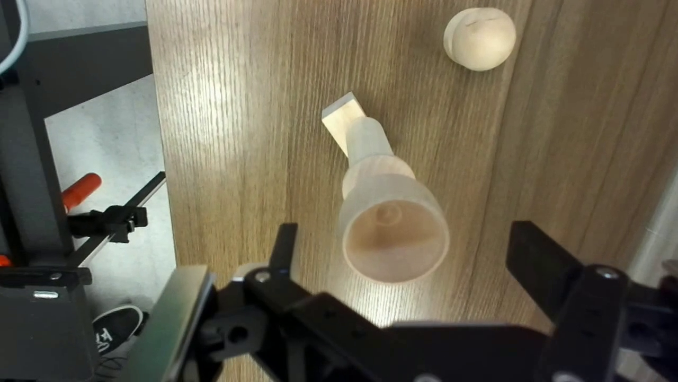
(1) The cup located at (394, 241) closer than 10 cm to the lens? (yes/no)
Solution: no
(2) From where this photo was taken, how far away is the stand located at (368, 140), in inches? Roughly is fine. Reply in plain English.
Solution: In camera coordinates, the stand located at (368, 140) has a depth of 10 in.
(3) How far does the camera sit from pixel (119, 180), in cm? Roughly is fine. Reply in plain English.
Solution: Pixel (119, 180) sits 108 cm from the camera.
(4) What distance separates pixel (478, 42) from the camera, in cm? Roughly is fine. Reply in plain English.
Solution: Looking through the camera, pixel (478, 42) is about 26 cm away.
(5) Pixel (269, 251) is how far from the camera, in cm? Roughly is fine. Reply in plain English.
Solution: Seen from the camera, pixel (269, 251) lies at a depth of 38 cm.
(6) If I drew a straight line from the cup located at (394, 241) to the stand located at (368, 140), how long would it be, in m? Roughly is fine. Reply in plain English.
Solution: The estimated distance from the stand located at (368, 140) to the cup located at (394, 241) is 0.09 m.
